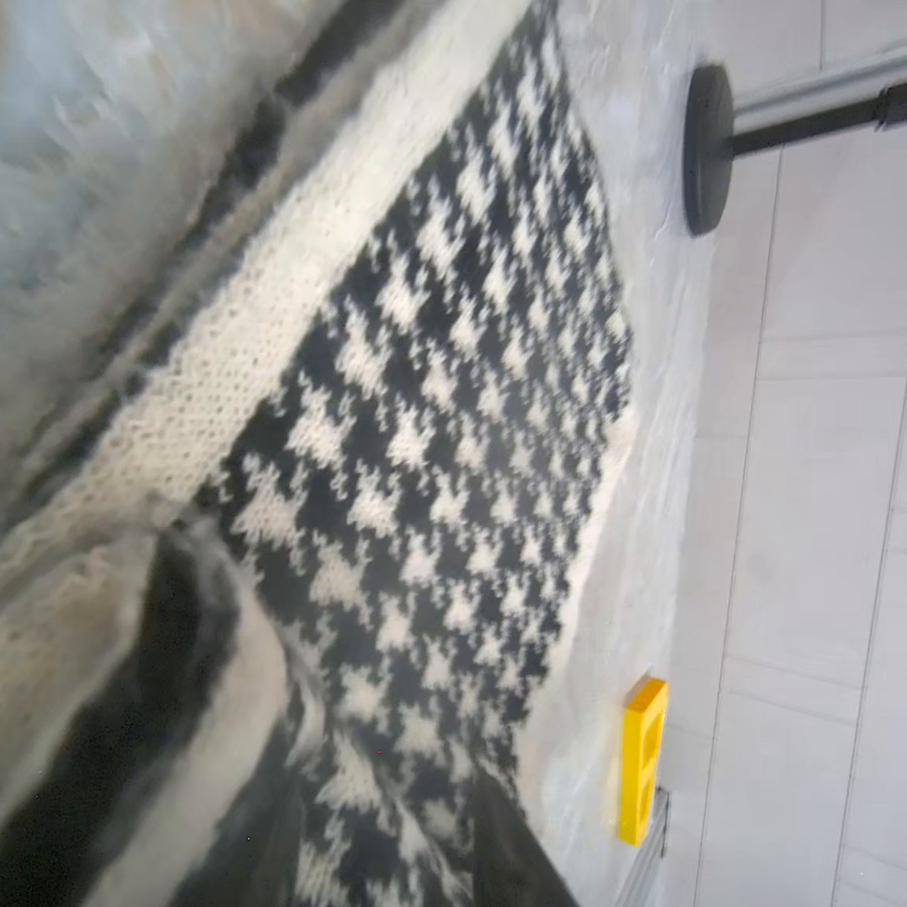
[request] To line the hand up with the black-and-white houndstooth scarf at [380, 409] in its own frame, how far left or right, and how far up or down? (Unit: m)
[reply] 0.003 metres left and 0.040 metres up
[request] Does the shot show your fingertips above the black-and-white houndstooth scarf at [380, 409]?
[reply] No
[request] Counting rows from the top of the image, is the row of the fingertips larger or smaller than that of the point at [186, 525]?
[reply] Larger
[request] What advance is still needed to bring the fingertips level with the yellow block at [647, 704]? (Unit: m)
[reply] 0.231 metres
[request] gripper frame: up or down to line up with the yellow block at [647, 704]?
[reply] Down
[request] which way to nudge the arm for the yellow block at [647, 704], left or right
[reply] Right
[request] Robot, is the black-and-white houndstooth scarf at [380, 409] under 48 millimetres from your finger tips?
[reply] No
